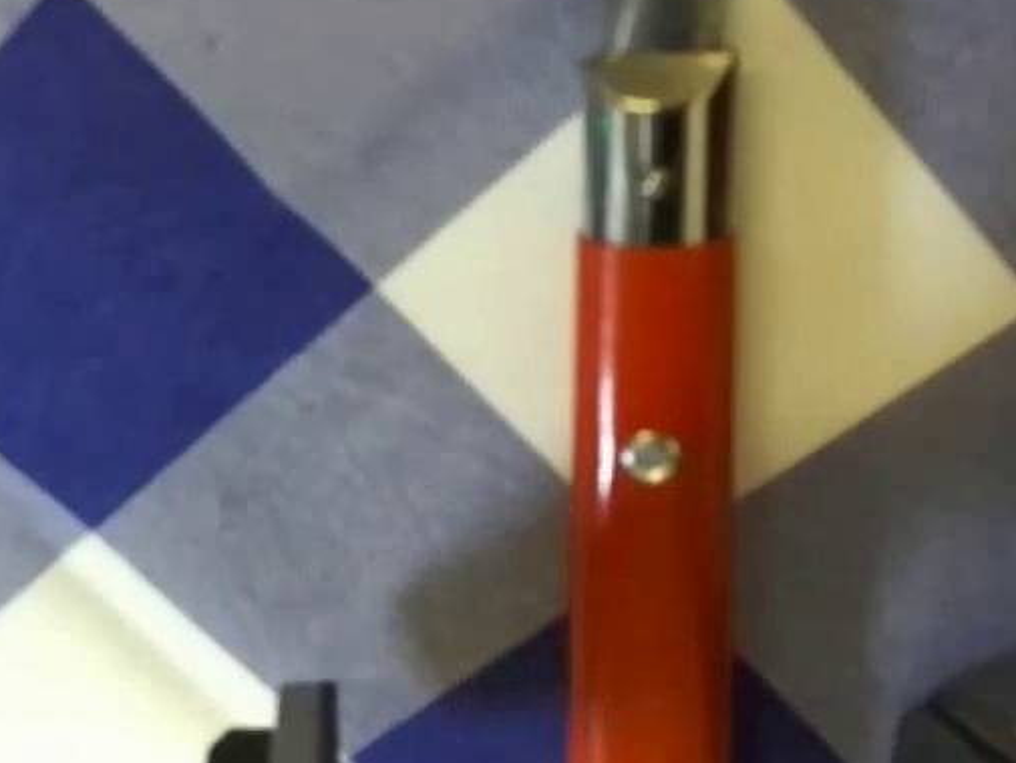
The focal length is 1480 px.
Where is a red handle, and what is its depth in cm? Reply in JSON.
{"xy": [652, 288], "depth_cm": 13.4}
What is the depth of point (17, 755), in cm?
18.7
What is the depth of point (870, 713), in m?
0.164
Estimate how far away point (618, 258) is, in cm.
13.4
